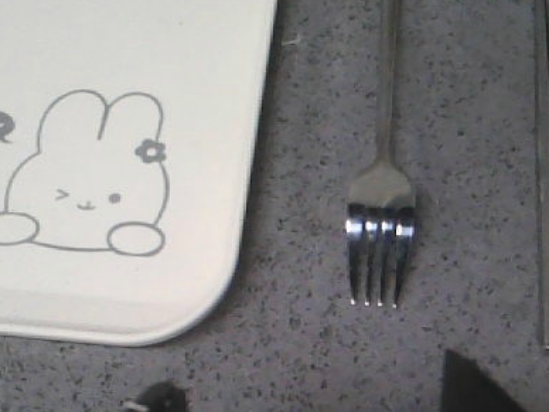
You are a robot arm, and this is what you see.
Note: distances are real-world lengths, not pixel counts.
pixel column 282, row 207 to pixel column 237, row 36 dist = 8 centimetres
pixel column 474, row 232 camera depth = 25 centimetres
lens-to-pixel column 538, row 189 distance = 26 centimetres
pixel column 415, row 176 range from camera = 26 centimetres
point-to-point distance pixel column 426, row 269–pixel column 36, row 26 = 19 centimetres
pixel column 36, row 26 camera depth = 31 centimetres
